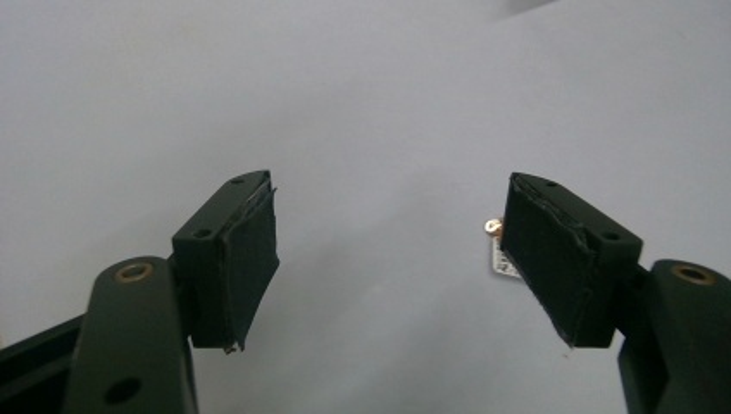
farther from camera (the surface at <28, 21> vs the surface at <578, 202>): the surface at <28, 21>
